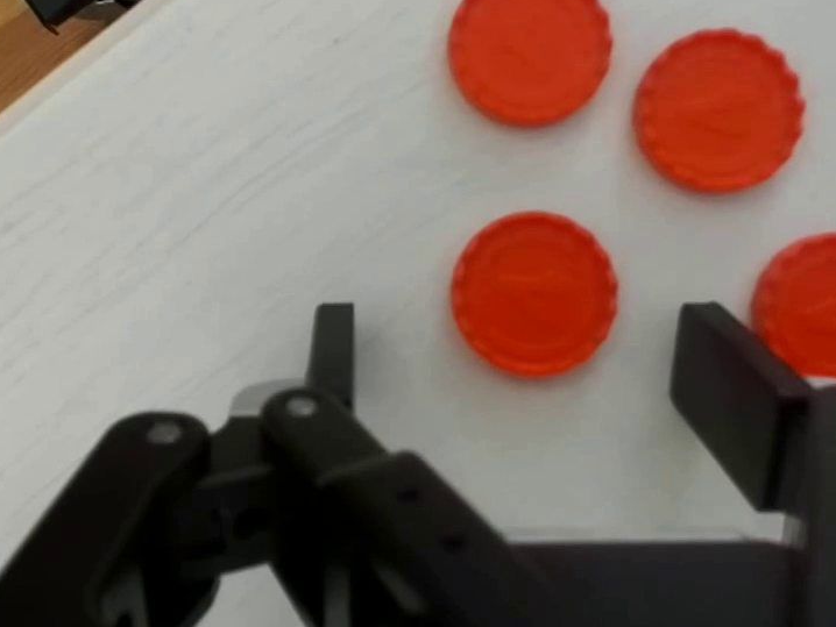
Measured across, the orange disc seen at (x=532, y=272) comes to 1.2 inches.
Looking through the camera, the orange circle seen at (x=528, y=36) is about 6.5 inches away.
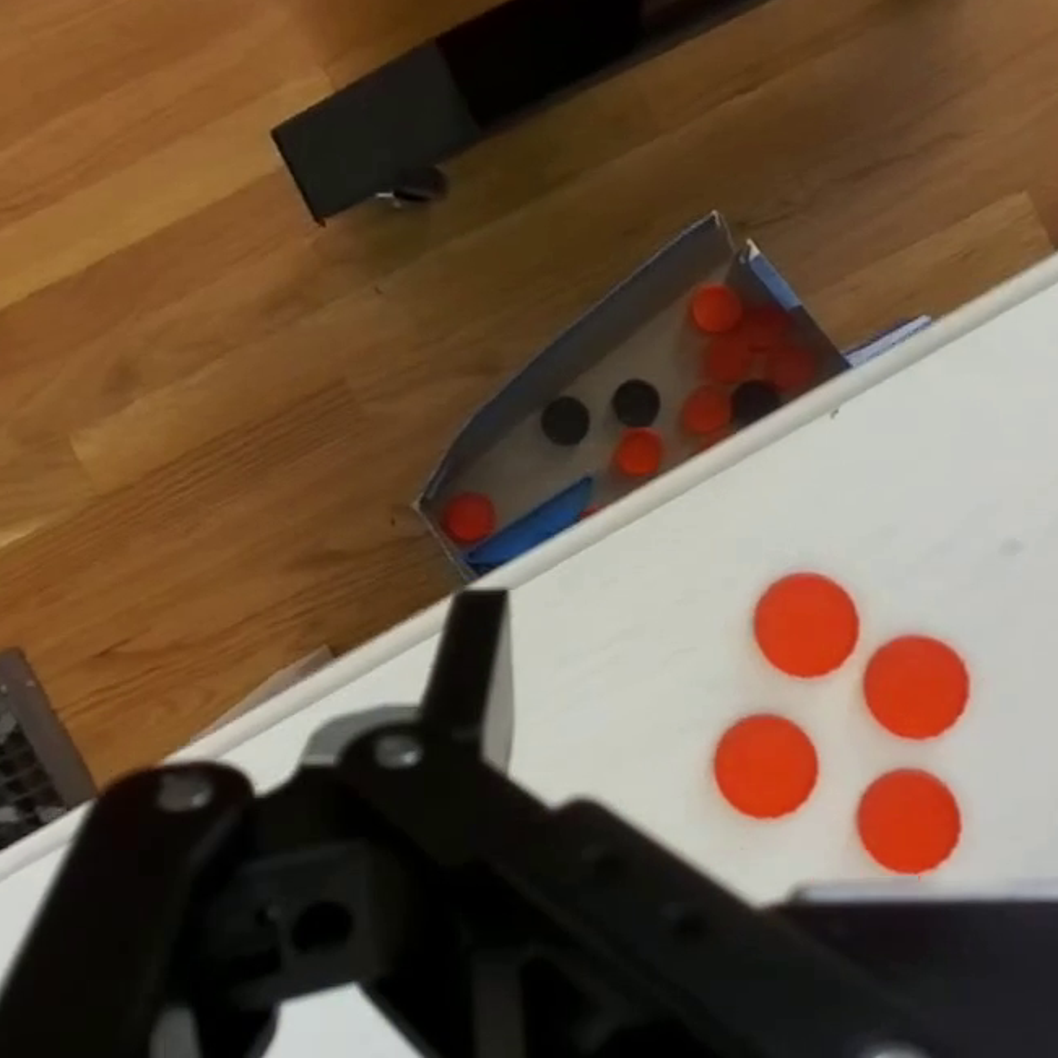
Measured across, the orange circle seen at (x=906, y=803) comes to 1.3 inches.
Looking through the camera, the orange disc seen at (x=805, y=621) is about 14.2 inches away.
